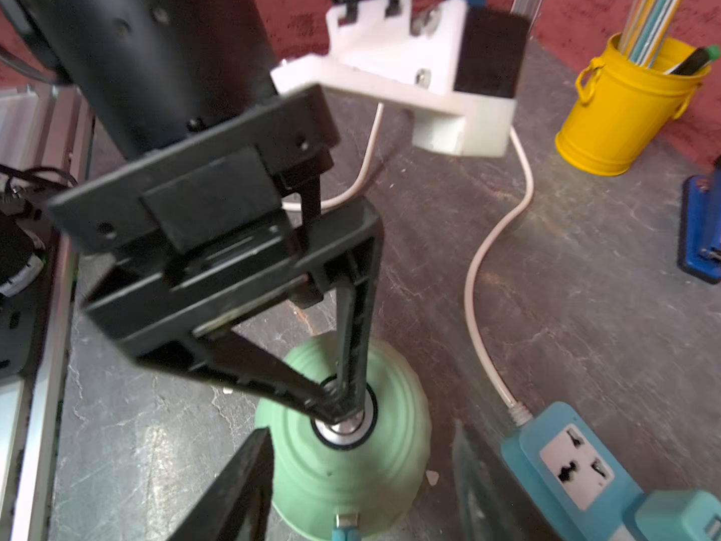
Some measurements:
Operator: Can you tell how far the spot at column 512, row 489 is from the camera?
Robot: 7.2 centimetres
Operator: What's farther from the viewpoint: the spot at column 269, row 50 or the spot at column 549, row 305?
Robot: the spot at column 549, row 305
Operator: Compute the depth of the spot at column 639, row 252 in camera coordinates.
Robot: 34.4 centimetres
